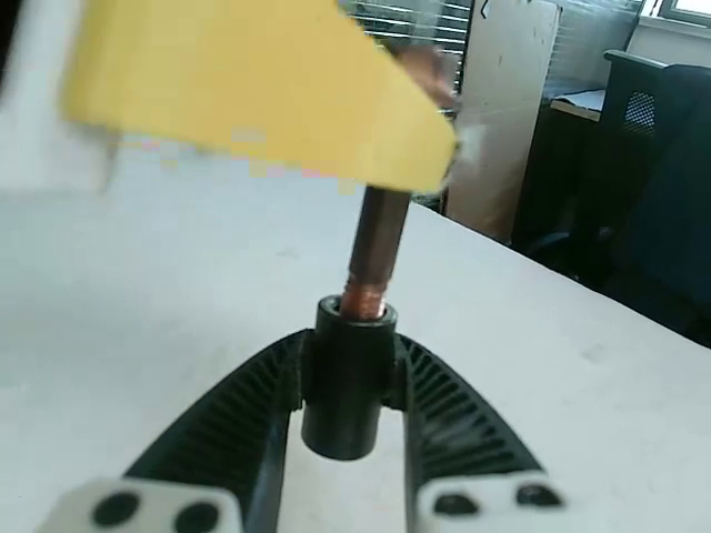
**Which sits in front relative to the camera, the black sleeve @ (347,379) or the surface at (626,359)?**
The black sleeve @ (347,379).

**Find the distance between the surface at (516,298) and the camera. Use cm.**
45.8 centimetres.

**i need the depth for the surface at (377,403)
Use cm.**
12.9 centimetres.

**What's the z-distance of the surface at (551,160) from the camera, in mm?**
1823 millimetres.

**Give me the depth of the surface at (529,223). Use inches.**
77.1 inches.

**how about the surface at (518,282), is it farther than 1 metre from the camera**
No.

